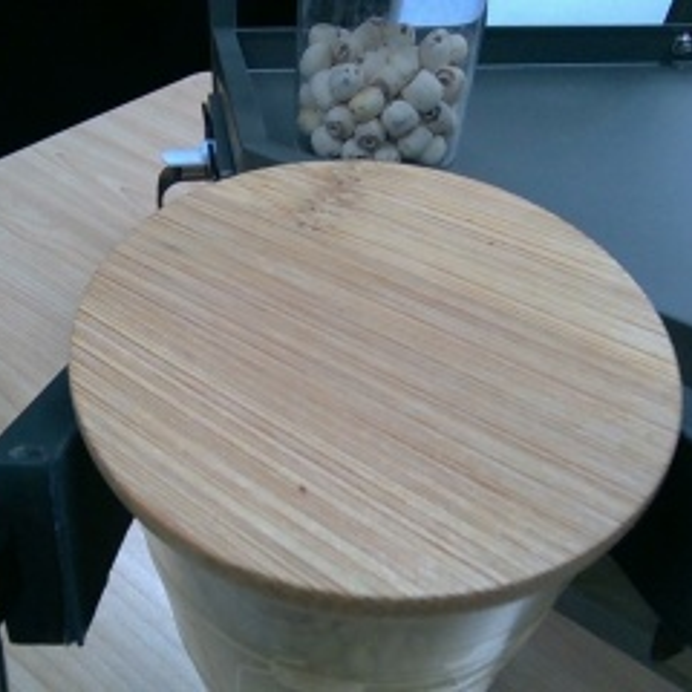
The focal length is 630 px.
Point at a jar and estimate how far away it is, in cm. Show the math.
Pixel: (364, 433)
Opposite edges: (82, 426), (679, 426)
Size in the image = 679 - 82 = 597 px
Physical size ~ 5.1 cm
Depth = focal length * physical size / size in the image = 630 * 5.1 / 597 = 5.4 cm
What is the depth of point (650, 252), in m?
0.20
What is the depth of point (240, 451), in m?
0.05
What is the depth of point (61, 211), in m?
0.43
